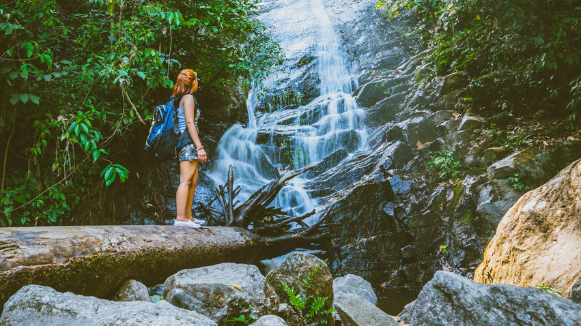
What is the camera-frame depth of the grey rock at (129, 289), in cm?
305.3
